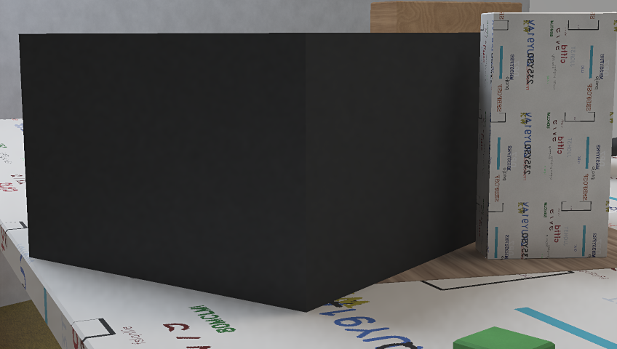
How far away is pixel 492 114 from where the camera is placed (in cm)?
70.1

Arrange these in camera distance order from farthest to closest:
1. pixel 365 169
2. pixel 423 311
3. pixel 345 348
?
1. pixel 365 169
2. pixel 423 311
3. pixel 345 348

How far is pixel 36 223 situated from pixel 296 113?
261 mm

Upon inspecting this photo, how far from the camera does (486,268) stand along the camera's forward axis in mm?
691

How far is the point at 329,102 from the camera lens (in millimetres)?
586

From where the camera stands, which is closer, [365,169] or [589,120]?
[365,169]

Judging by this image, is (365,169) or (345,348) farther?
(365,169)

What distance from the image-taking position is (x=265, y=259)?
0.597 m

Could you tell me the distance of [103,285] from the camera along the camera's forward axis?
650 millimetres

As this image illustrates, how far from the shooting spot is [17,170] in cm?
119.9

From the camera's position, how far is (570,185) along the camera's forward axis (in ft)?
2.337

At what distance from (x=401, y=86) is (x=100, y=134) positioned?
0.214 metres

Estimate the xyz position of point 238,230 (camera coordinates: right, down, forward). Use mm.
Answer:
(-45, 36, 606)

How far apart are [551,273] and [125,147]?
1.028 feet

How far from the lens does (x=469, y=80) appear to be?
74.6cm

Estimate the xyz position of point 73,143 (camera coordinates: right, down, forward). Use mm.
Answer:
(-169, -22, 685)

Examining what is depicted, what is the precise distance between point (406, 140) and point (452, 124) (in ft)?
0.236

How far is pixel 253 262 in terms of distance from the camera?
603mm

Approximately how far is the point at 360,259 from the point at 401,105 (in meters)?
0.113

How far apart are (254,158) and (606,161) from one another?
28.4cm

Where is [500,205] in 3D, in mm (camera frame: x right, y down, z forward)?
(144, 23, 711)

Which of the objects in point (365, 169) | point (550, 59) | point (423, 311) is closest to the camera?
point (423, 311)
